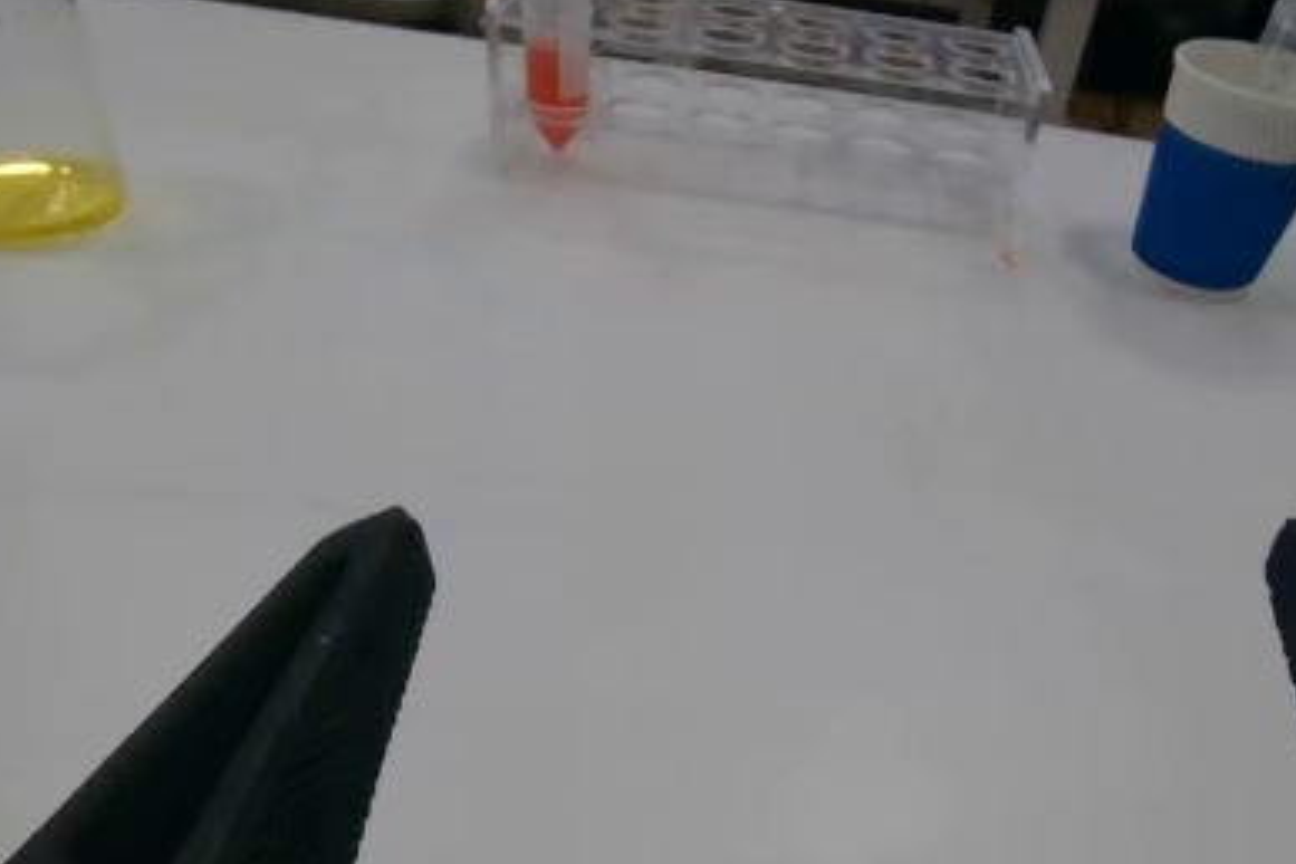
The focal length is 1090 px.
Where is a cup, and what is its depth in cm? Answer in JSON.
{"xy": [1257, 118], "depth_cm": 42.6}
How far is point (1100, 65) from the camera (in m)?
2.953
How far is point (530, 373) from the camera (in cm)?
39.0
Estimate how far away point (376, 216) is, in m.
0.460
